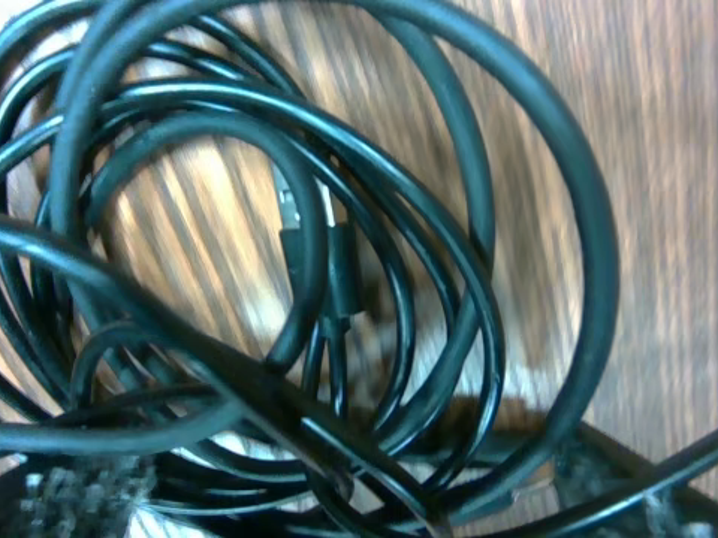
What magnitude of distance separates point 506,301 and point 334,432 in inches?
1.74

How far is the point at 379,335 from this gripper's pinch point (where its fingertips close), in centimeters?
2.3

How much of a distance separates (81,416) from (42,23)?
0.069 metres

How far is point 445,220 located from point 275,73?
3.7 centimetres

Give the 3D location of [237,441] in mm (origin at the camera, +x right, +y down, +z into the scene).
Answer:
(-30, 42, 118)

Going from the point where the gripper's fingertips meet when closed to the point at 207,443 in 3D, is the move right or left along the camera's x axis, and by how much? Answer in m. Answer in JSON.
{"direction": "left", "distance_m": 0.032}

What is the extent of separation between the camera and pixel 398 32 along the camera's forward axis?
7.5 centimetres

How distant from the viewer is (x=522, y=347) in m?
0.105

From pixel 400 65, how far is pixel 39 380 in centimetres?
9.9

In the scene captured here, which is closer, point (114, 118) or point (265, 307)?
point (114, 118)

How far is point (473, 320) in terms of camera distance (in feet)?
0.295

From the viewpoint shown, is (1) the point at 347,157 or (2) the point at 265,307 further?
(2) the point at 265,307

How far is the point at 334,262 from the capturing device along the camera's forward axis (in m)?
0.091

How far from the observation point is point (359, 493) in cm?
12.4

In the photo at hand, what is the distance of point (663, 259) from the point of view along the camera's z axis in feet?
0.312

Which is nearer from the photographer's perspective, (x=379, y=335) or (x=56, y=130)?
(x=56, y=130)

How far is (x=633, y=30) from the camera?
0.256 ft

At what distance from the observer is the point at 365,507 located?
0.125 meters

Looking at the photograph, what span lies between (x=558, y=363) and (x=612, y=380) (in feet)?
0.044

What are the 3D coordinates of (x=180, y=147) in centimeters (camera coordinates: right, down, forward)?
(-3.3, -2.2, 8.9)

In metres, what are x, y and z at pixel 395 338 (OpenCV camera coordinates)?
(0.008, 0.015, 0.105)

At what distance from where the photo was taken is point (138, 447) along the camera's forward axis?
7.8 centimetres

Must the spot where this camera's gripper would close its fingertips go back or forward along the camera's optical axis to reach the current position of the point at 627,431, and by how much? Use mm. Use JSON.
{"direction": "forward", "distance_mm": 19}

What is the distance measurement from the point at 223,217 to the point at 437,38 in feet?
0.166

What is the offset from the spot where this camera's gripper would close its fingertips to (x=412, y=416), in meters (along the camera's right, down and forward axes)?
(0.013, -0.003, 0.006)
